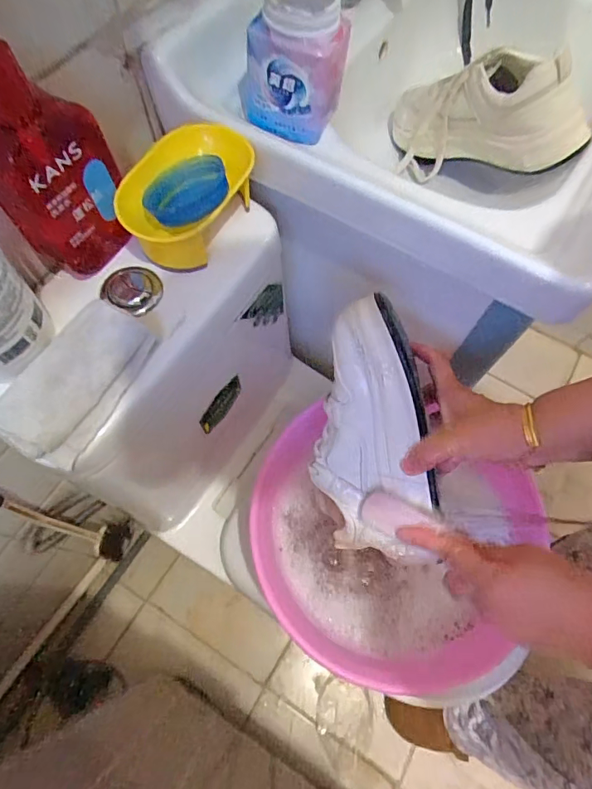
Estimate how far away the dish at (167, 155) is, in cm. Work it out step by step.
Endpoints: (238, 133), (144, 254)
Actual size ~ 14.7 cm
Apparent size = sqrt((238 - 144)**2 + (254 - 133)**2) = 153 px
Focal length ~ 460 px
Distance from the camera = focal length * actual size / apparent size = 460 * 14.7 / 153 = 44.2 cm
